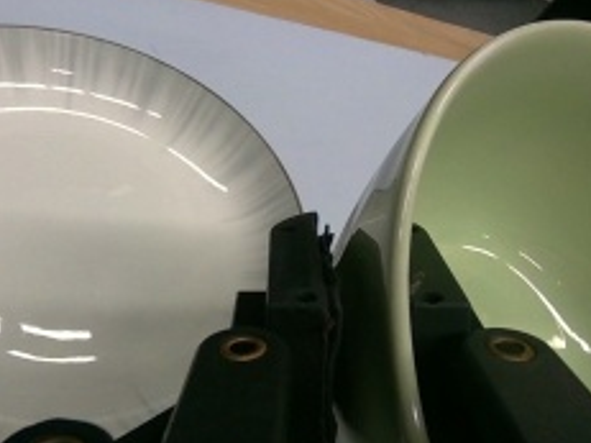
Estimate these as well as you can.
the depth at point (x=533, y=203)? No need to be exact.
~7 in
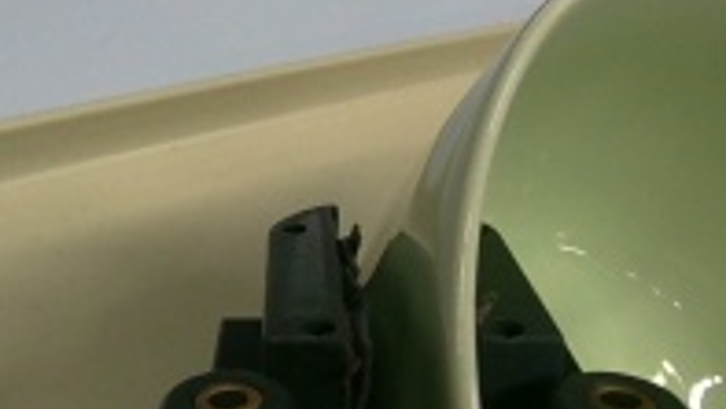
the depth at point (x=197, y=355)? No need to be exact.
~6 in
